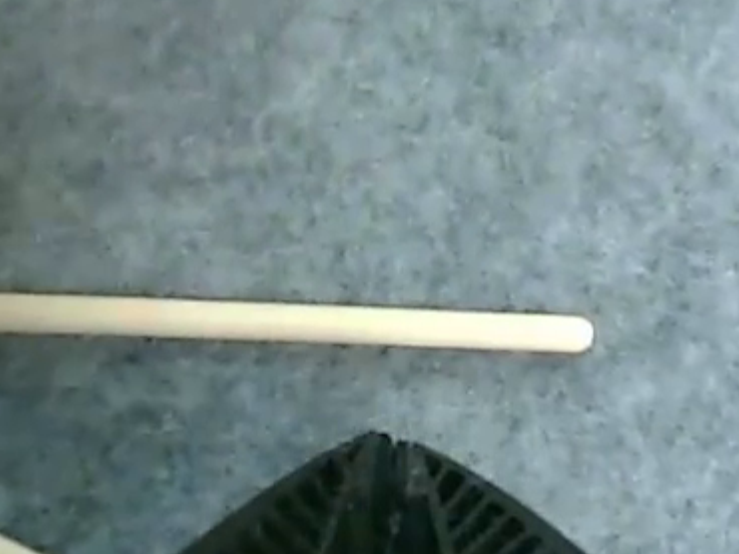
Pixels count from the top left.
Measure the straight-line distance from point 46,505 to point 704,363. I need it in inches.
4.0in
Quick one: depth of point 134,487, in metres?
0.138m
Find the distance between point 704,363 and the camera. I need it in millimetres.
138mm
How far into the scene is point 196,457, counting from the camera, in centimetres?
13.8cm
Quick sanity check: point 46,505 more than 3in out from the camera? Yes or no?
Yes
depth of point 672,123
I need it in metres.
0.145m
